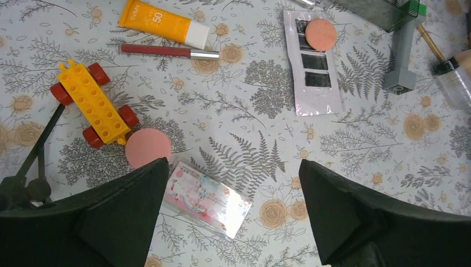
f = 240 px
To avoid crossing, the arm entering from the image's left edge should take which object, the red lip gloss near x=166, y=51 or the white palette near x=314, y=72? Return JSON.
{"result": "the red lip gloss"}

Between the claim that the yellow toy car near x=94, y=105 is further left than the red lip gloss near x=166, y=51 and the claim that the red lip gloss near x=166, y=51 is further left than the yellow toy car near x=94, y=105, which is correct, the second claim or the first claim? Return JSON.
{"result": "the first claim"}

Suppose two grippers wait at opposite side edges of the image. Which one, left or right, has the longer reach to the white palette near x=314, y=72? Return JSON.
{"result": "left"}

Treating the picture as a map oriented with north at the top, which is further south: the orange sunscreen tube near x=161, y=22 or the white palette near x=314, y=72? Return JSON.
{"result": "the white palette"}

